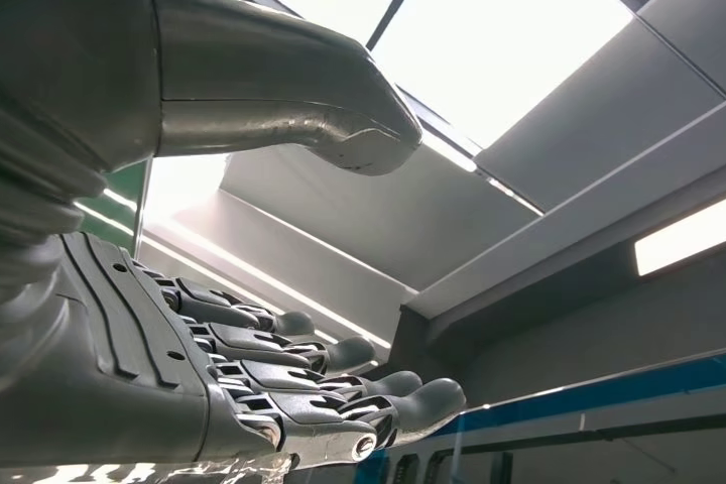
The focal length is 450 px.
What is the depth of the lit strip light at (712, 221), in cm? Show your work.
Actual span ~ 14.7 cm
Edge pixels: (706, 207), (722, 242)
Apparent span = sqrt((722 - 706)**2 + (242 - 207)**2) = 38 px
Distance = focal length * actual span / apparent span = 450 * 14.7 / 38 = 174.1 cm
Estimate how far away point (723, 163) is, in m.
2.50
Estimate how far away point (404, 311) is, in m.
4.70
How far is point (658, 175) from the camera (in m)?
2.67
